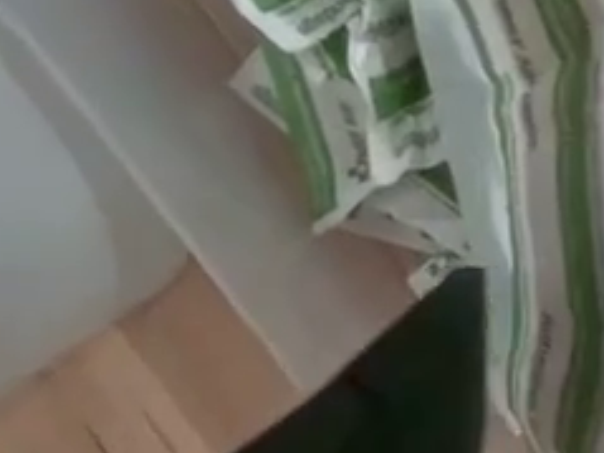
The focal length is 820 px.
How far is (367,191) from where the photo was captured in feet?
0.461

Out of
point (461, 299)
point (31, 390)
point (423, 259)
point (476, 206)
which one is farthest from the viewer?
point (31, 390)

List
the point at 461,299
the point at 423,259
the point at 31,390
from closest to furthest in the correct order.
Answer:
the point at 461,299
the point at 423,259
the point at 31,390

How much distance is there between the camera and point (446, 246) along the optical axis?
14.2cm

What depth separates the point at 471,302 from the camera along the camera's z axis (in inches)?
3.62

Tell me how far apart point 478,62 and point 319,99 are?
1.60 inches

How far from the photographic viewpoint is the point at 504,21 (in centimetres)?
10.7

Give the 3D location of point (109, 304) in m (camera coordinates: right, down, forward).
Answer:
(-0.031, 0.013, 0.152)

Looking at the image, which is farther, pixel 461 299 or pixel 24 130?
pixel 24 130

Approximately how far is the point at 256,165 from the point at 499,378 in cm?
7.7

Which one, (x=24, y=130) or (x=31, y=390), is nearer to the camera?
(x=24, y=130)

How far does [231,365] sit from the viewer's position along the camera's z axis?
186mm

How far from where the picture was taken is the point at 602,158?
0.096 m

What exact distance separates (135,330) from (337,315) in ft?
0.147

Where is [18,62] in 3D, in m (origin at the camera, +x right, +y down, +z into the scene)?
(-0.039, -0.024, 0.128)

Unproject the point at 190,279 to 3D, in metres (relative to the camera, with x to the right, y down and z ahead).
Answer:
(-0.022, 0.011, 0.186)

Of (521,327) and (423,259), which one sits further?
(423,259)

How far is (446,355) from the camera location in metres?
0.078

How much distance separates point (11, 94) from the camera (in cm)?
12.2

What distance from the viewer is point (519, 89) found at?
10.6 cm

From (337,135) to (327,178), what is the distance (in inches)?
0.40

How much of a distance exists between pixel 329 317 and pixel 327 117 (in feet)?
0.166
